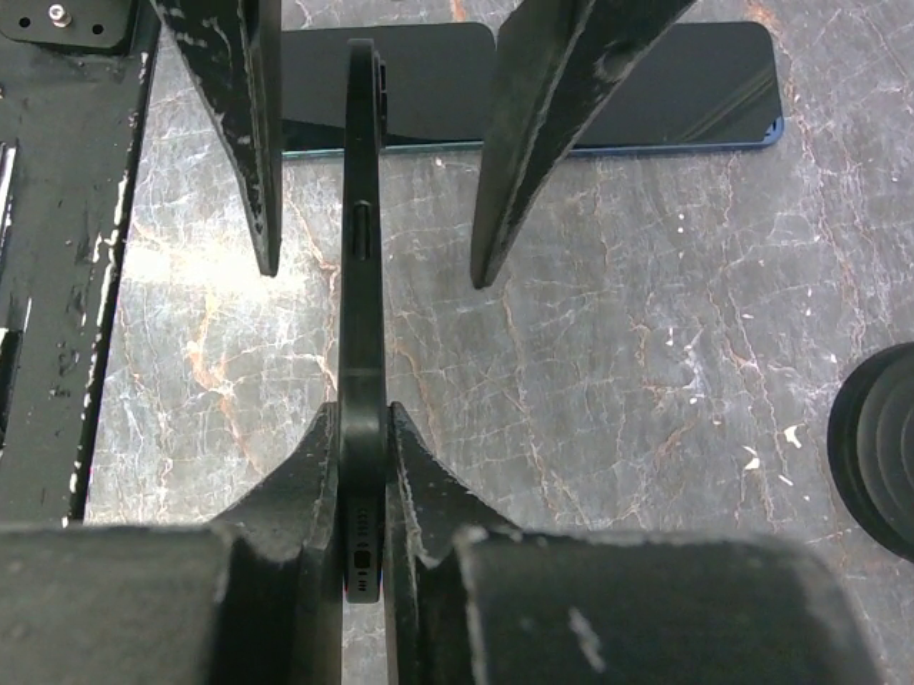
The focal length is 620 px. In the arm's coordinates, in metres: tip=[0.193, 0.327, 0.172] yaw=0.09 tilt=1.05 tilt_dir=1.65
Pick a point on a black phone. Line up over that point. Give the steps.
Black phone: at (696, 100)
Spot straight below the gripper: (364, 413)
Offset right in the image ≈ 0.179 m
Offset up in the image ≈ 0.176 m
Image right, in the arm's axes = (cos(yaw), sin(yaw)) = (cos(0.09), sin(0.09)) = (0.996, 0.090)
Image up, in the arm's axes = (-sin(yaw), cos(yaw)) = (-0.090, 0.996)
Move = offset right × image right + offset up × image up = 0.179 × (0.996, 0.090) + 0.176 × (-0.090, 0.996) = (0.162, 0.191) m
New position = tip + move = (0.193, 0.327) + (0.162, 0.191) = (0.355, 0.518) m
Length of the move = √(0.162² + 0.191²) = 0.250 m
Lined up already (within 0.02 m)? 0.250 ≥ 0.02, so no
